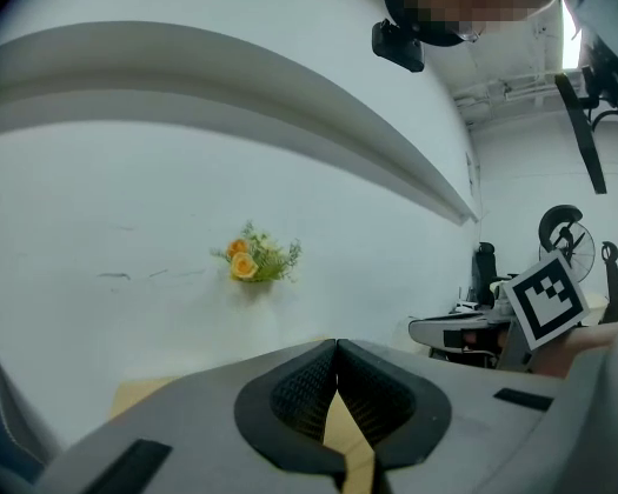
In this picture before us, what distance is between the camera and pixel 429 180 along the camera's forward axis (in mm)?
1027

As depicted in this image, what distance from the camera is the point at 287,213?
1.775 feet

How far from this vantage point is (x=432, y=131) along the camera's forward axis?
2.840ft

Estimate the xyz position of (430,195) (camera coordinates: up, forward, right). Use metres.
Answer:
(0.414, 1.166, 0.931)

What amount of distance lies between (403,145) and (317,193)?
19.64 inches

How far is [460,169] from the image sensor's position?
1.30 m

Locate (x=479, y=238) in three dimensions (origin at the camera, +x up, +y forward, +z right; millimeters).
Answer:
(180, 2140, 2785)

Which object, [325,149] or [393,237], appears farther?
[393,237]

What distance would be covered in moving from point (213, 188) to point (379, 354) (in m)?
0.49

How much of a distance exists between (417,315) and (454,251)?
3.449ft

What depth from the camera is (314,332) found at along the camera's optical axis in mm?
581

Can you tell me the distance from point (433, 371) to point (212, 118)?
640 mm

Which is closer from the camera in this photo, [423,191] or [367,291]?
[367,291]

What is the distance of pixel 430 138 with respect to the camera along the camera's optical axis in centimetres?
82.1

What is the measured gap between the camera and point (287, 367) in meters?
0.07

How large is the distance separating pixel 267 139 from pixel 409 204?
86.9 cm

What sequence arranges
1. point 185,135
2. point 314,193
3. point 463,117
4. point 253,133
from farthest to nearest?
1. point 463,117
2. point 314,193
3. point 253,133
4. point 185,135

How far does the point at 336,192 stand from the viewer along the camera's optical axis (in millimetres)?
648

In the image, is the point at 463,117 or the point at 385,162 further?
the point at 463,117

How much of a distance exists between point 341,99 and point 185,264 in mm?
650

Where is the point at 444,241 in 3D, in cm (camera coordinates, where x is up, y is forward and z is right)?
(5.9, 132.3, 121.0)

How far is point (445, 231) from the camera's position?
4.442 ft

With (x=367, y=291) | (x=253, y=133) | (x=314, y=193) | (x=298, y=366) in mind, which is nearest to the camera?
(x=298, y=366)
